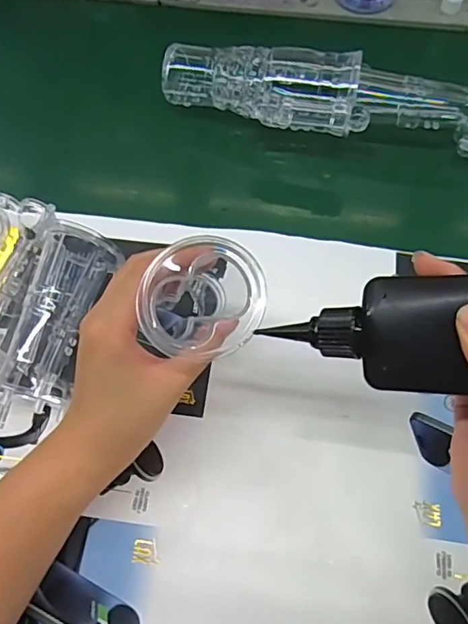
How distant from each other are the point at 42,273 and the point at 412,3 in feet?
1.66

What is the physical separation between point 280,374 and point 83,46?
1.907 ft

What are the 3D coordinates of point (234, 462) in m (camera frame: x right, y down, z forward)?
(0.000, 0.106, 0.369)

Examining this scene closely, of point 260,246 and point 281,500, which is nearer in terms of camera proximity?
point 281,500

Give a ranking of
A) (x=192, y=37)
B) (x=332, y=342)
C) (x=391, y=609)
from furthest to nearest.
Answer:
(x=192, y=37), (x=391, y=609), (x=332, y=342)

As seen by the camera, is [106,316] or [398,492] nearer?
[106,316]

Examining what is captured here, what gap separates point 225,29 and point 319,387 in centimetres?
47.9

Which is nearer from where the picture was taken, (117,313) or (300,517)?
(117,313)

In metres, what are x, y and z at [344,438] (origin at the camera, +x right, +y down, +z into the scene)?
(0.080, 0.091, 0.376)

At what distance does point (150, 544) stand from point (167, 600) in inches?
1.39

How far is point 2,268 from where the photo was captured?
1.314 feet

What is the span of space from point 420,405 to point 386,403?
0.080 feet

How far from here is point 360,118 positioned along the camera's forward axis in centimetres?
43.3

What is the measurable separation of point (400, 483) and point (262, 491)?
96 mm

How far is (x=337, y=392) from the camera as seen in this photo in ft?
1.28

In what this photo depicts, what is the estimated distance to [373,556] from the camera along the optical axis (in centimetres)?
34.5

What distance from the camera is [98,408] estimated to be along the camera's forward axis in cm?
28.7

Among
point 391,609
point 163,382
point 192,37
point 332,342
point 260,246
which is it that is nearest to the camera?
point 332,342

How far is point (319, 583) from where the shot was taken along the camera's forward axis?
0.34 metres

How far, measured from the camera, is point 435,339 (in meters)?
0.24

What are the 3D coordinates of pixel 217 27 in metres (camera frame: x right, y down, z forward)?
(-0.020, -0.348, 0.642)

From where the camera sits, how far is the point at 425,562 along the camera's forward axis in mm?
343

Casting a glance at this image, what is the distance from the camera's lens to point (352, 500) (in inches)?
14.15
